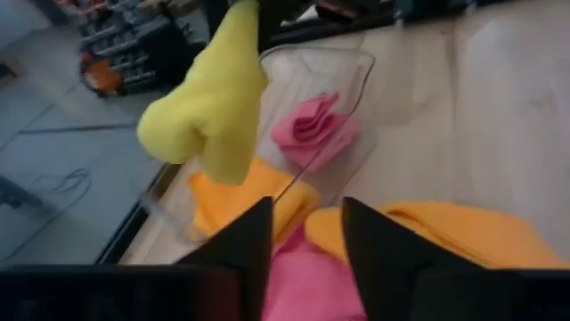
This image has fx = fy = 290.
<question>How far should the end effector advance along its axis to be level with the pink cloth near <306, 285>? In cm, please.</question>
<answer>7.9</answer>
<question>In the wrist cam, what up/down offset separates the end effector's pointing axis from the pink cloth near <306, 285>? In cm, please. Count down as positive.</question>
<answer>10.8</answer>
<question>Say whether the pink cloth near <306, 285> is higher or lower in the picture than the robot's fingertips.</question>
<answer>lower</answer>
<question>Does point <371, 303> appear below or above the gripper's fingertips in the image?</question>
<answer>below</answer>
